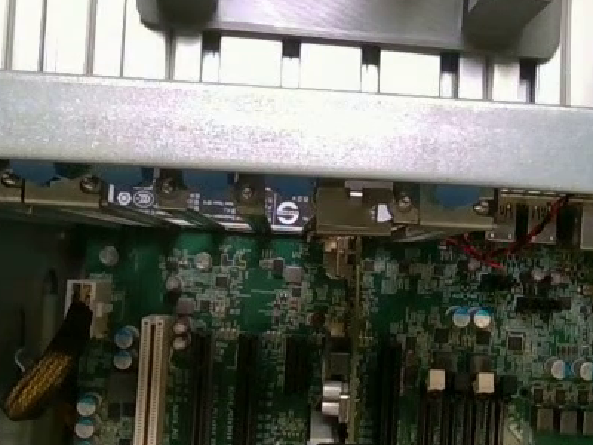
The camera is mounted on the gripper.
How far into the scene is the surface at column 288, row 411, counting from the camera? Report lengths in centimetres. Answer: Estimated at 25.5 cm.
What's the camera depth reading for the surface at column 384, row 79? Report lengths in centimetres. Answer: Looks like 29.1 cm.
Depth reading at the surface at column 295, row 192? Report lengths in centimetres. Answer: I'd estimate 14.5 cm.
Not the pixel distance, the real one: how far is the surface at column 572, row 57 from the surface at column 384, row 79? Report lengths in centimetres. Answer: The distance is about 9.7 cm.
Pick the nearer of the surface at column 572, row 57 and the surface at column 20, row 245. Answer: That's the surface at column 20, row 245.
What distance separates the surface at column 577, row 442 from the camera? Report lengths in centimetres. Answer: It's roughly 25.6 cm from the lens.
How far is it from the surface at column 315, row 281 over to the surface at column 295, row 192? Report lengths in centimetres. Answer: Straight line: 12.0 cm.
